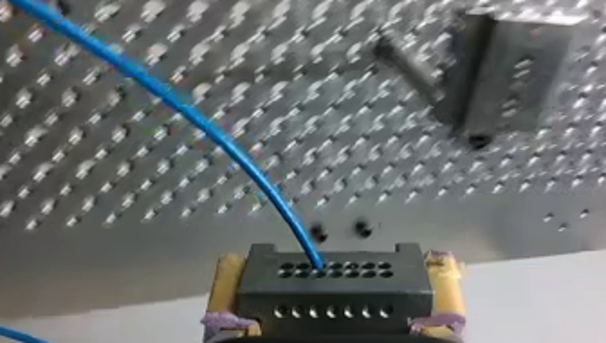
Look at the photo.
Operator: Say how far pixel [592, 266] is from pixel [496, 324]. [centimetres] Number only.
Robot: 8.0
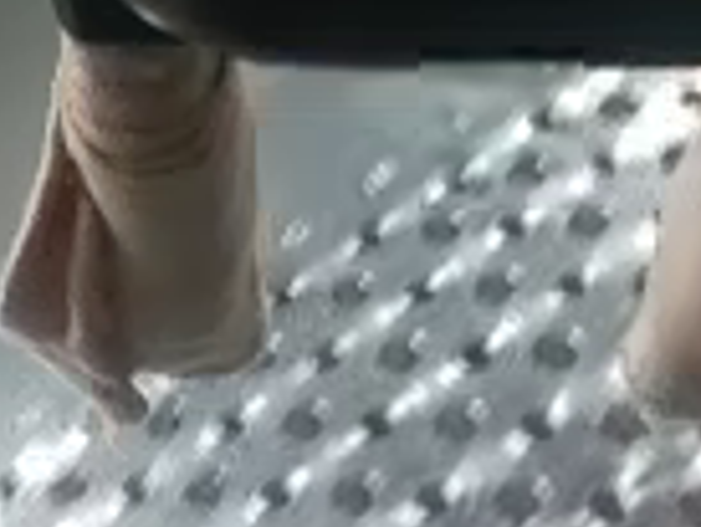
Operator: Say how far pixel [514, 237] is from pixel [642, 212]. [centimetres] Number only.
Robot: 2.3
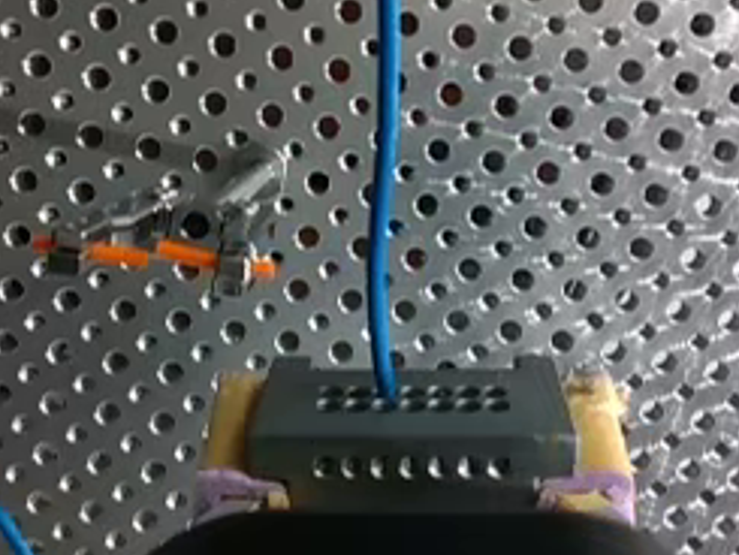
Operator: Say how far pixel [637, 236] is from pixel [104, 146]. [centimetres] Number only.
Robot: 19.0
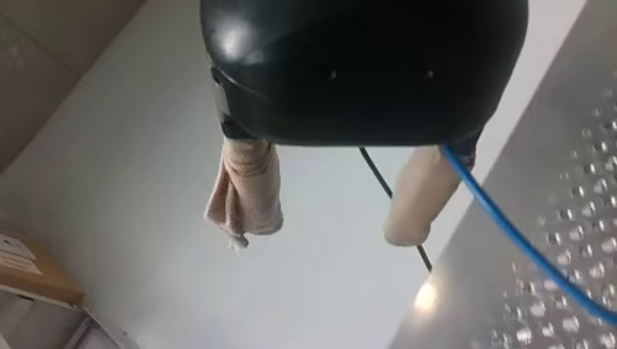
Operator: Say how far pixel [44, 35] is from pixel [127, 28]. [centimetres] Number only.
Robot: 36.4
